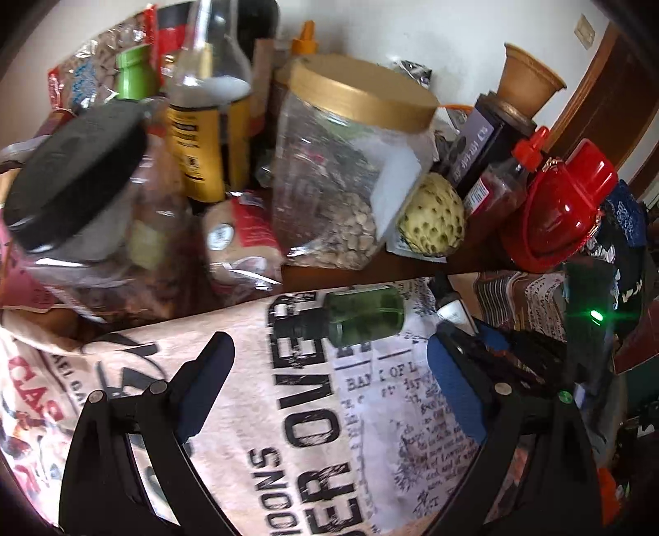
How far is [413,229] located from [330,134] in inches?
5.45

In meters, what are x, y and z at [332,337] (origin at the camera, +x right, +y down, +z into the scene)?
(0.002, 0.049, 0.166)

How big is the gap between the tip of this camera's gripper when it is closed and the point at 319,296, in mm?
65

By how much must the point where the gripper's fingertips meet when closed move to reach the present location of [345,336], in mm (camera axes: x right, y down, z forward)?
(11, 12, 33)

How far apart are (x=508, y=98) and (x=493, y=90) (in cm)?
30.8

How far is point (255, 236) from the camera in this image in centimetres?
16.3

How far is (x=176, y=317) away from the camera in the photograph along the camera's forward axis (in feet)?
0.47

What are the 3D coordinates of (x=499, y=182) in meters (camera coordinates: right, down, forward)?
(0.176, -0.086, 0.208)

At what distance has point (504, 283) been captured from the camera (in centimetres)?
24.9

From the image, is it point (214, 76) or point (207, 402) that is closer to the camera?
point (207, 402)

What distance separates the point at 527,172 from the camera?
0.18 meters

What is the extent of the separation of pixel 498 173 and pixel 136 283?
1.044 feet

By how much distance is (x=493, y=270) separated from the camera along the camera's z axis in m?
0.26

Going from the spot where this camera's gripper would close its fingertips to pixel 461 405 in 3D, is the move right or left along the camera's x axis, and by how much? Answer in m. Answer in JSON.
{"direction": "right", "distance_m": 0.047}

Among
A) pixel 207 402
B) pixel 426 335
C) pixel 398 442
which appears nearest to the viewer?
pixel 207 402

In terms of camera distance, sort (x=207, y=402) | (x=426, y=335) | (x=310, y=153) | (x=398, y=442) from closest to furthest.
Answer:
(x=207, y=402), (x=310, y=153), (x=398, y=442), (x=426, y=335)

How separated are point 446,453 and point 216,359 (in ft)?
0.65

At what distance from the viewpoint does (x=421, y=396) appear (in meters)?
0.17

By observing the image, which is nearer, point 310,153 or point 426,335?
point 310,153

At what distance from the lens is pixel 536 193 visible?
0.20 meters

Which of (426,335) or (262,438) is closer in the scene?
(262,438)

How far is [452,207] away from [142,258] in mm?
243

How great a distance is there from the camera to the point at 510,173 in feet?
0.64

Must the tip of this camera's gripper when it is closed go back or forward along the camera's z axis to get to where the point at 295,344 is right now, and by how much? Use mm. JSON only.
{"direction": "forward", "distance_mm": 47}

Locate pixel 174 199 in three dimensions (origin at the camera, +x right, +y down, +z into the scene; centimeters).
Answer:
(-11.0, -4.7, 15.0)

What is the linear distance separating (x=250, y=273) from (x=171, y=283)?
0.183 feet

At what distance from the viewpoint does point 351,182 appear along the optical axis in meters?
0.14
